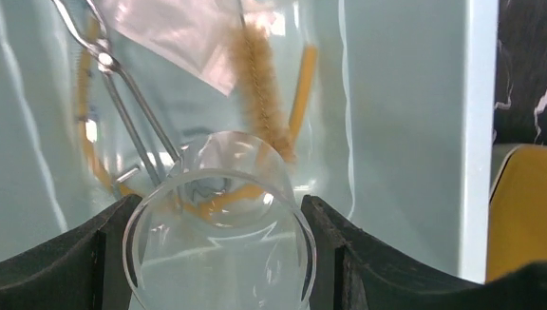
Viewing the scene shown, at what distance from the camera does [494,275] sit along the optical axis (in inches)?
8.26

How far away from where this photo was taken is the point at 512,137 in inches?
12.50

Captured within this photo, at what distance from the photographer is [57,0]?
22.1cm

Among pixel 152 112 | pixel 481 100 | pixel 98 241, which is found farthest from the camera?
pixel 152 112

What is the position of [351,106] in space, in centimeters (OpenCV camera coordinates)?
(4.5, -2.8, 24.2)

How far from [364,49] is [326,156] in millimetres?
78

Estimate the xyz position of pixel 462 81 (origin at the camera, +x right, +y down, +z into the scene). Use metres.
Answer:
(0.063, -0.025, 0.142)

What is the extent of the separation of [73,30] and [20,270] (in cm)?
19.1

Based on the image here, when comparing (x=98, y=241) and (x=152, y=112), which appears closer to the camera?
(x=98, y=241)

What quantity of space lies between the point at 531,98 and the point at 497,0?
0.211m

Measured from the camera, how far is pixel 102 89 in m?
0.248

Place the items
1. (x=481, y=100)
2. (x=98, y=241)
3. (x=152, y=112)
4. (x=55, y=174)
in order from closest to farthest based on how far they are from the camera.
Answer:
(x=98, y=241) < (x=481, y=100) < (x=55, y=174) < (x=152, y=112)

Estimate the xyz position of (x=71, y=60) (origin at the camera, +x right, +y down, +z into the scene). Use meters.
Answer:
(-0.122, -0.057, 0.240)

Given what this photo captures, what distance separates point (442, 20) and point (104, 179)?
21.7 centimetres

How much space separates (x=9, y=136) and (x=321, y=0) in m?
0.188

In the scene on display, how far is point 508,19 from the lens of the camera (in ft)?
0.948

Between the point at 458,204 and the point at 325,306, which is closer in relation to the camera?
the point at 325,306

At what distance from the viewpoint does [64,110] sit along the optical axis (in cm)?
24.3

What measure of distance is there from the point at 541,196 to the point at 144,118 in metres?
0.216

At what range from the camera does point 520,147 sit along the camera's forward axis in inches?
8.25

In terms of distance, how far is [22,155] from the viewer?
8.05 inches

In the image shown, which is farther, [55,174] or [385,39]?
[55,174]

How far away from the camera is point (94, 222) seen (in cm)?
11.0
